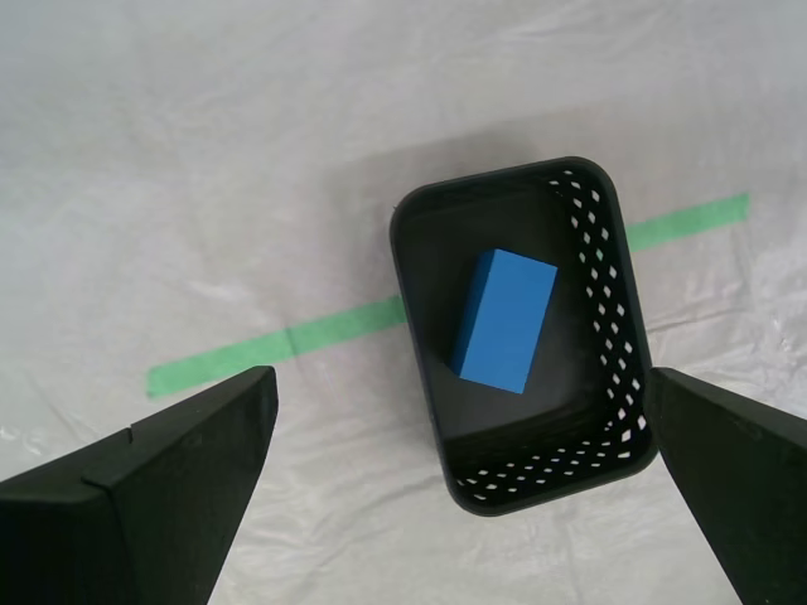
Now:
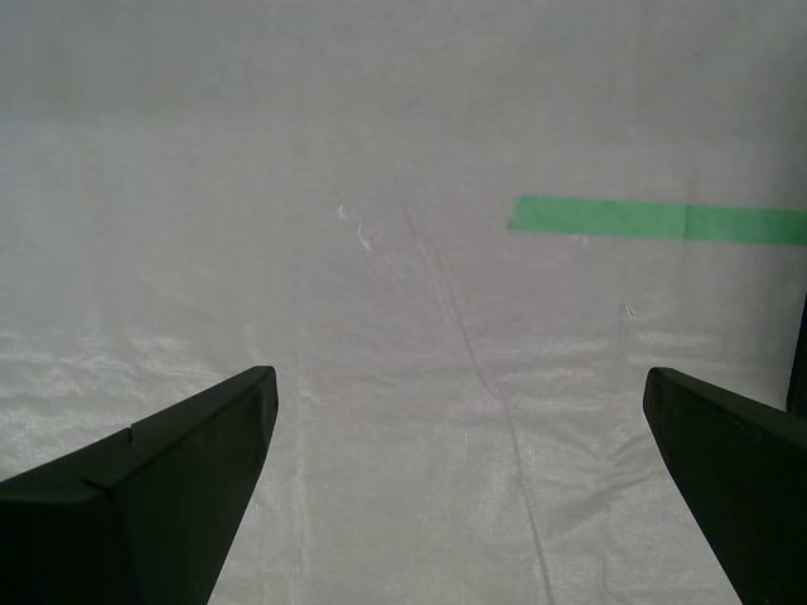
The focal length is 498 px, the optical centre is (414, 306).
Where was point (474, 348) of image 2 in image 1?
hidden
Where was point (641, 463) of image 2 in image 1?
[333, 538]
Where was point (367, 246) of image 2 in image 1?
[37, 451]
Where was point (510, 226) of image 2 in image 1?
[149, 394]
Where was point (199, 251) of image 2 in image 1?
out of view
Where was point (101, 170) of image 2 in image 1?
out of view
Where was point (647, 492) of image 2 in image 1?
[350, 561]
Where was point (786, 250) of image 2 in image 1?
[385, 333]
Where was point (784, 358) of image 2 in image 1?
[420, 415]
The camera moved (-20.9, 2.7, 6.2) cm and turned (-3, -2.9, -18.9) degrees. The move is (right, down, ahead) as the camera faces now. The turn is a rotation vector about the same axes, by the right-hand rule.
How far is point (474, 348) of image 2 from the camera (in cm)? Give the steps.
Match in image 1: hidden, so can't triangulate
Depth by eye: about 26.7 cm
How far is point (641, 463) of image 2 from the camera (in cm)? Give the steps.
Match in image 1: (333, 538)
Lens distortion: small
Without the rotation = (333, 538) rotated by (3, 2.9, 18.9) degrees = (295, 472)
Disparity in x = 295 - 641 = -346 px
Pixels from centre = 295 - 414 = -119 px
Depth = (focal length * move right - pixels from centre * move ahead) / disparity = (498 * (-20.9) - (-119) * 6.2) / (-346) = (-10408.2 - (-737.8)) / (-346) = -9670.4 / (-346) = 27.9 cm
